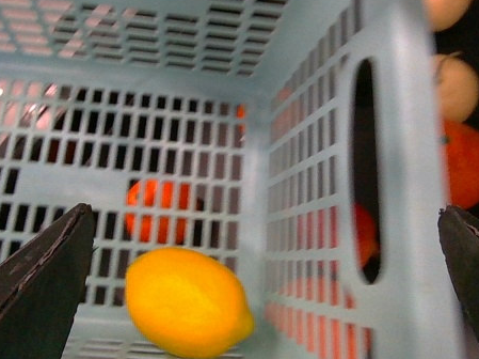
[request] If the arm carries something sideways from the orange near x=468, y=152 to the lemon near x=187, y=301, which direction does it move across the picture, left or right?
[reply] Left.
[request] A robot ignoring depth compares the image sizes of the orange near x=468, y=152 and the lemon. Would it underestimate or overestimate the true size of the orange near x=468, y=152 relative to the lemon?
[reply] Underestimate.
[request] Stitching this image onto the right end of a panorama, would the orange near x=468, y=152 sit nearer the stitch line than the far edge?
[reply] No.
[request] When a scanner sweeps this picture from top to bottom, does it reach the orange near x=468, y=152 earlier than the lemon?
[reply] Yes.
